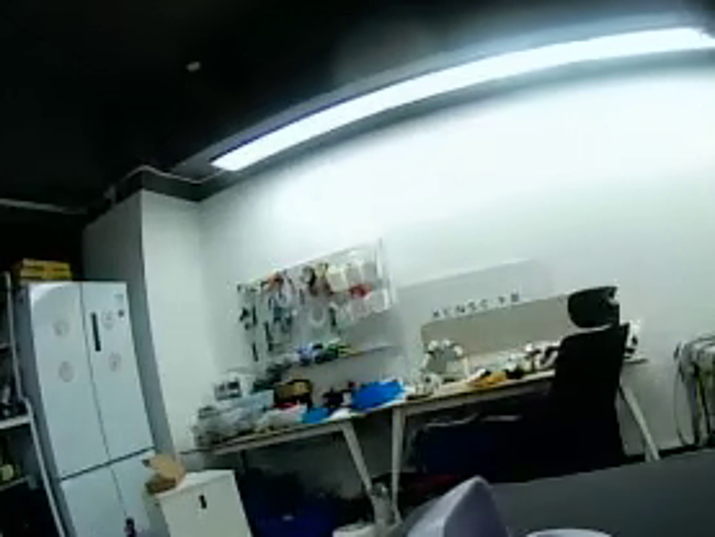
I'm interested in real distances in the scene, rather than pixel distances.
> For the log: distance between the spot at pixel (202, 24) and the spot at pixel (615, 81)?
2.61 meters.
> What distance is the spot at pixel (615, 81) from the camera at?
2.97 meters.
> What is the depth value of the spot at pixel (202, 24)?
3.23 meters.
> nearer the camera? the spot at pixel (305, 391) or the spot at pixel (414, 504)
The spot at pixel (414, 504).
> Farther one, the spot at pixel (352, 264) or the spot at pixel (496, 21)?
The spot at pixel (352, 264).
